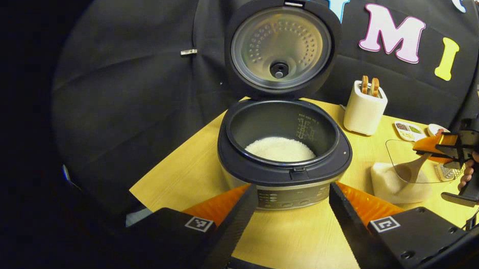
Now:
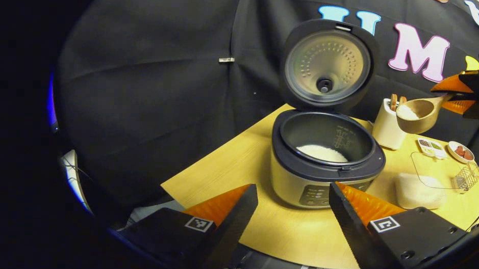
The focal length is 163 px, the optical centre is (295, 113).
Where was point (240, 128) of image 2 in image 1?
[207, 121]
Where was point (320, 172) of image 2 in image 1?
[268, 175]
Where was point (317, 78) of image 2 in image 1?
[270, 62]
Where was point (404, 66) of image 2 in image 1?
[376, 47]
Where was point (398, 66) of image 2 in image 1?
[370, 47]
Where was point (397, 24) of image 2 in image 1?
[367, 5]
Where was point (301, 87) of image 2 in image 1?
[252, 74]
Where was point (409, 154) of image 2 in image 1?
[384, 141]
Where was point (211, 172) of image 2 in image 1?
[172, 174]
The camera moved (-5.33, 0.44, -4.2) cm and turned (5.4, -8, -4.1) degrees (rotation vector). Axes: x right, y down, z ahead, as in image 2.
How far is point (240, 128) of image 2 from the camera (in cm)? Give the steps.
Same point in image 1: (207, 121)
Lens distortion: too large to triangulate
Depth ~ 105.6 cm
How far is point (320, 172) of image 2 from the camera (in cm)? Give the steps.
Same point in image 1: (268, 175)
Lens distortion: too large to triangulate
Depth ~ 23.8 cm
